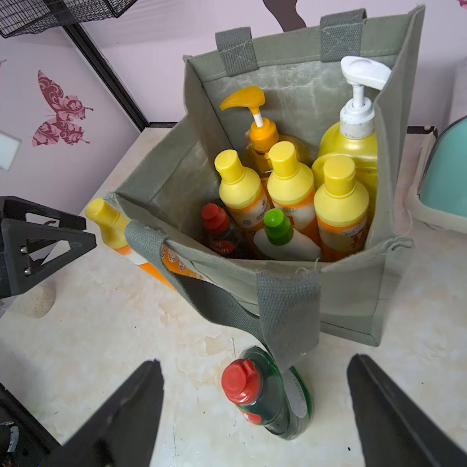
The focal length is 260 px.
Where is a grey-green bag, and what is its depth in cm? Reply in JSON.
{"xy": [284, 300], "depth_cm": 14.5}
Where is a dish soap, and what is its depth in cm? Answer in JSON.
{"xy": [349, 138], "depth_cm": 27.3}
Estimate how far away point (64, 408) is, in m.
0.459
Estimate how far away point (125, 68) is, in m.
0.761
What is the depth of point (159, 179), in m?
0.266
